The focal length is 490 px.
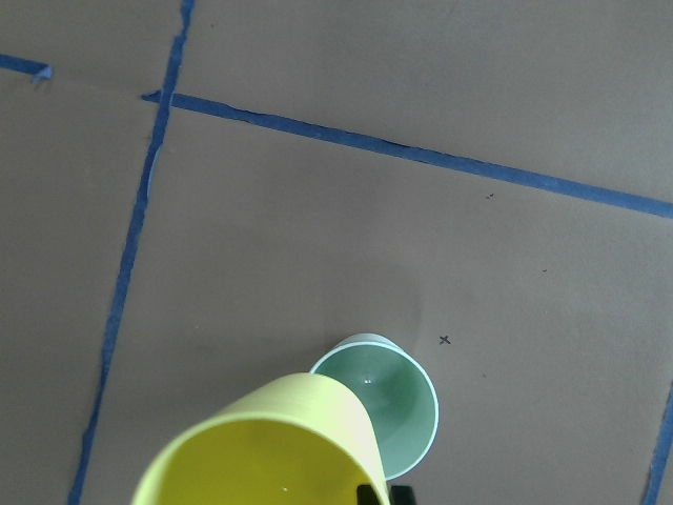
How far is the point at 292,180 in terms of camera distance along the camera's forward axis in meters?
0.35

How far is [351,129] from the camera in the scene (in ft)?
1.13

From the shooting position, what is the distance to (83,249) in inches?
14.07

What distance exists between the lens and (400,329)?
0.35 meters

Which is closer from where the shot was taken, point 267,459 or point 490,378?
point 267,459

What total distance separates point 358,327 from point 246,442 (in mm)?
166

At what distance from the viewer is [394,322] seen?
0.35 metres

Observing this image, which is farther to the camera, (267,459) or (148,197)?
(148,197)

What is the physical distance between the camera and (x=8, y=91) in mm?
358

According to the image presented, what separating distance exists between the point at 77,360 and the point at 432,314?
0.26m

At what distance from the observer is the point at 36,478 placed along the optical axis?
362 mm

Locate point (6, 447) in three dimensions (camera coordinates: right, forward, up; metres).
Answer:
(-0.248, 0.363, -0.148)

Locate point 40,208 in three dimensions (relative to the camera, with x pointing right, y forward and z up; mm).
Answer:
(-219, 358, 31)

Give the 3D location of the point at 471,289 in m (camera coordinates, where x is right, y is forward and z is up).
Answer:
(0.094, 0.343, -0.027)

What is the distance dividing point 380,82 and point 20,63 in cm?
26.5

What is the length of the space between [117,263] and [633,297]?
0.37m

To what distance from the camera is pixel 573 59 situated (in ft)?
1.10

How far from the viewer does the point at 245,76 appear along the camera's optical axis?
0.35m

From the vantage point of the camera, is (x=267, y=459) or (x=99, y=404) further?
(x=99, y=404)

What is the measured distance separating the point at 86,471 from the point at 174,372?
10.1 centimetres

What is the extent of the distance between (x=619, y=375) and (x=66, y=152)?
0.43 metres
